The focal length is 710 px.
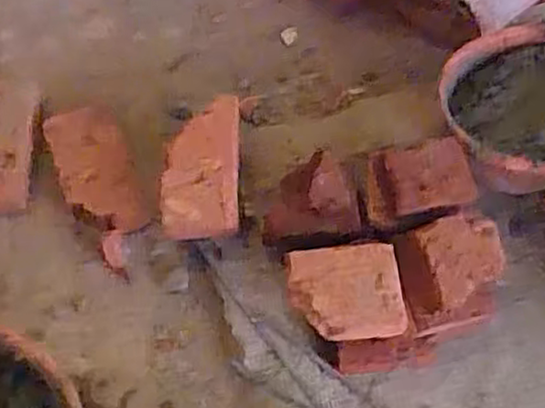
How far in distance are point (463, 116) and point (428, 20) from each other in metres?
0.216

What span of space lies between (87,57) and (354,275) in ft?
1.851

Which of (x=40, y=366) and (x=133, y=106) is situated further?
(x=133, y=106)

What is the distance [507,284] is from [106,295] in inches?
21.48

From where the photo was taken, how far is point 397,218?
2.950 ft

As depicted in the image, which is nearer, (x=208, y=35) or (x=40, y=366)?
(x=40, y=366)

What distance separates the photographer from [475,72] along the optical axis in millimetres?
981

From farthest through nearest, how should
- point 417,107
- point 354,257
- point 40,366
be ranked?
1. point 417,107
2. point 354,257
3. point 40,366

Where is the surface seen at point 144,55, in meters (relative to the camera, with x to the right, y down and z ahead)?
(-0.208, -0.241, 1.127)

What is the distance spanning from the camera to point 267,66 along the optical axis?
113.8cm

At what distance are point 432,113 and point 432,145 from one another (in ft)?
0.528

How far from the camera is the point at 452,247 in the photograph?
84.7 cm

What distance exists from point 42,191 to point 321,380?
452mm

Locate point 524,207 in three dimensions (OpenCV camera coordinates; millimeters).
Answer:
(360, 3, 1034)

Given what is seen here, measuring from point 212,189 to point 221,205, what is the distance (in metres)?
0.023

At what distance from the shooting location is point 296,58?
1143 mm

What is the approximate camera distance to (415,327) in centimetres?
86.7

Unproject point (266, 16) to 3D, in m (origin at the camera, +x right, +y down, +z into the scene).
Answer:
(-0.011, -0.315, 1.166)

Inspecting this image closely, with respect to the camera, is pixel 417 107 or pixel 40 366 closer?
pixel 40 366

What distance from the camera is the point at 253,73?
1.135m

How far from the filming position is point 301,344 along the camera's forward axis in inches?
36.00

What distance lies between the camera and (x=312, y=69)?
1.119 meters

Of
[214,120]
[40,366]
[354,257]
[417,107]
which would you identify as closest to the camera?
[40,366]
